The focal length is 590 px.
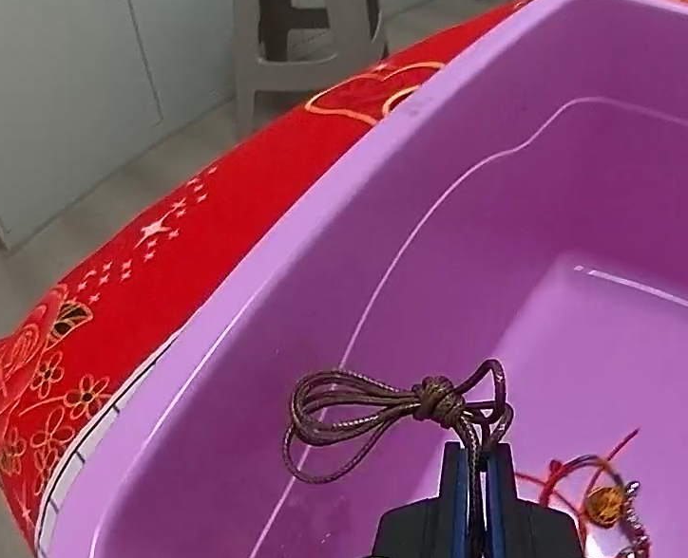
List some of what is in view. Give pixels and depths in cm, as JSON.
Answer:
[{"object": "purple tub", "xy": [666, 212], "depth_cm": 31.1}]

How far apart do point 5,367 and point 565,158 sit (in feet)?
1.391

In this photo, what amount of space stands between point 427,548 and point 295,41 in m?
1.476

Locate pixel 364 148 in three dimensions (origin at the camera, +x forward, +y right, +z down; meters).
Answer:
(0.176, 0.005, -0.040)

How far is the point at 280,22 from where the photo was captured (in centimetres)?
140.0

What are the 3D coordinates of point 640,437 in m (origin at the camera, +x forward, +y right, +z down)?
(0.278, 0.159, 0.087)

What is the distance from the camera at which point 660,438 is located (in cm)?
27.5

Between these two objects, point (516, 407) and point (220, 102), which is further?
point (220, 102)

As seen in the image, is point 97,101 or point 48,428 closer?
point 48,428

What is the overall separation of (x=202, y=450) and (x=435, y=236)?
0.402 feet

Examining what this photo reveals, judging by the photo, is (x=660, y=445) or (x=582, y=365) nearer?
(x=660, y=445)

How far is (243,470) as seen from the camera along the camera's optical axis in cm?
14.8

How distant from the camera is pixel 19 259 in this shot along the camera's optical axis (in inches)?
50.41

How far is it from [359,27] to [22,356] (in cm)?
104.3

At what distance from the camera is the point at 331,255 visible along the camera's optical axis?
0.162 m

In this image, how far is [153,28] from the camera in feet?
4.295

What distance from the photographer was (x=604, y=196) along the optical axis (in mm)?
329

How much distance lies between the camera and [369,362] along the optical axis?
0.653ft
